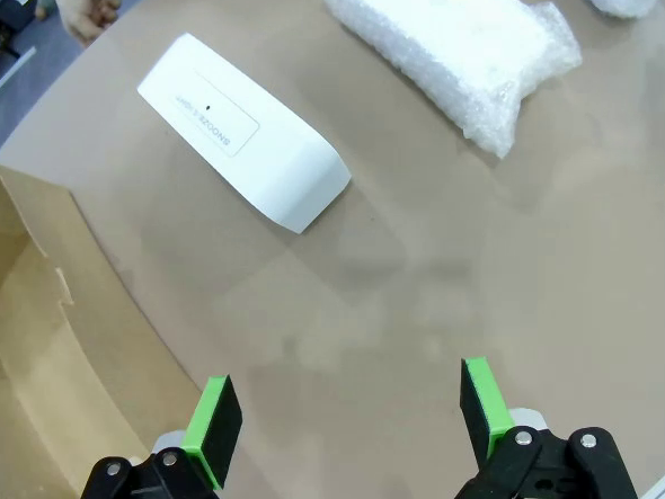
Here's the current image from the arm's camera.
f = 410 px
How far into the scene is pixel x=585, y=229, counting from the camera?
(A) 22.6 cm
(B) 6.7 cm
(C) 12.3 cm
A
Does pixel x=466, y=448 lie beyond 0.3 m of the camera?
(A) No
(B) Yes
A
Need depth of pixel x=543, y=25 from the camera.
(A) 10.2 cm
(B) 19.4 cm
B
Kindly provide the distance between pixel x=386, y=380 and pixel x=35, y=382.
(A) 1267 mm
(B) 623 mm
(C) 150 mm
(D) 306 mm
D
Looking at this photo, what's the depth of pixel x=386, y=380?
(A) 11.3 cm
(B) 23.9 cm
B
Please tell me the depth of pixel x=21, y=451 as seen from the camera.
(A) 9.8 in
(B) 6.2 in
A
